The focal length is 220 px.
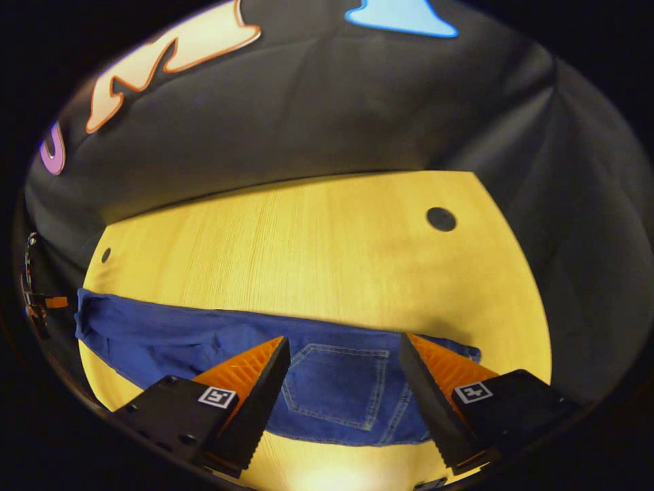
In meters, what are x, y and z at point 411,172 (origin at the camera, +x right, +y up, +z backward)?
(0.182, 0.181, -0.427)

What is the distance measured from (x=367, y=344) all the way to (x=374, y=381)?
0.051 m

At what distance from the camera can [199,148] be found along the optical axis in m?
0.301

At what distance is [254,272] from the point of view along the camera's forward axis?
1.058ft

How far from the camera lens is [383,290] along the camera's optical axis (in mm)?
283

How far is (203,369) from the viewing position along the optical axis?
0.210 metres

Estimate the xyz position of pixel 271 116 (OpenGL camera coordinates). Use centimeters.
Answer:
(-9.1, 22.8, -28.1)

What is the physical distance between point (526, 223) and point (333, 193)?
0.489 m

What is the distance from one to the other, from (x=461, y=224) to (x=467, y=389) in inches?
13.59

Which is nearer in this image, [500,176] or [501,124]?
[501,124]

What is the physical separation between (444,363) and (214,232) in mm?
419

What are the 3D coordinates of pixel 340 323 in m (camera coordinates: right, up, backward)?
(0.016, -0.112, -0.262)

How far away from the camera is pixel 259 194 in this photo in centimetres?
43.3

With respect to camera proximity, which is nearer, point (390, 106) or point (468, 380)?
point (468, 380)

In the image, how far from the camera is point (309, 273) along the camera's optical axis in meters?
0.312

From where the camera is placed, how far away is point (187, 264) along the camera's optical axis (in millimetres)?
340

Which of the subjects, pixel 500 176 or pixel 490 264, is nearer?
pixel 490 264

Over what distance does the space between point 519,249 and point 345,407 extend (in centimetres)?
39.6

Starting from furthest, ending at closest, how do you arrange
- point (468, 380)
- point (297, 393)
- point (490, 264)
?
point (490, 264) > point (297, 393) > point (468, 380)

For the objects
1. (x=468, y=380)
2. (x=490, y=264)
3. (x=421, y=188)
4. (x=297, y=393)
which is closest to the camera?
(x=468, y=380)

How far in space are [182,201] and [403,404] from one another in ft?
2.011

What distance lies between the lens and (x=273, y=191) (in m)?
0.432

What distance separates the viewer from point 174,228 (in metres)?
0.401
